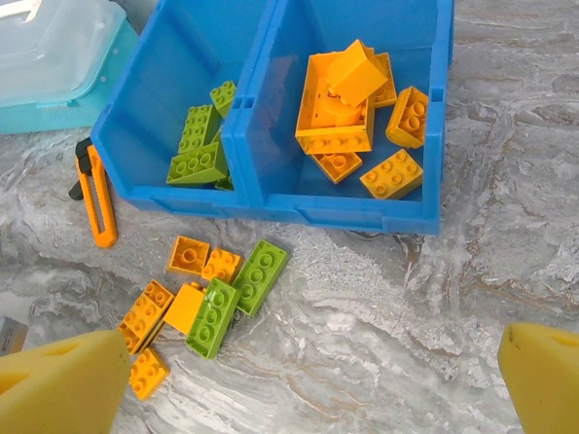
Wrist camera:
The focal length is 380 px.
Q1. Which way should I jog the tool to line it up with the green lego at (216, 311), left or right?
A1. Left

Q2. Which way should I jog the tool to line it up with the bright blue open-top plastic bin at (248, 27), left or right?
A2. Left

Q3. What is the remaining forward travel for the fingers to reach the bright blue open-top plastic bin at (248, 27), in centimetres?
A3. 40.9 centimetres

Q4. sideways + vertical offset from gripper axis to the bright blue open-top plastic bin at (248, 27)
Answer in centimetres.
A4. 7.0 centimetres to the left and 6.7 centimetres up

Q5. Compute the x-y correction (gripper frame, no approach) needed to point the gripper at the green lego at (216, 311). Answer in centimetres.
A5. 8.2 centimetres to the left and 15.8 centimetres down

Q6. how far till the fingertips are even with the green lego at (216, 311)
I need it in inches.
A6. 7.5 inches

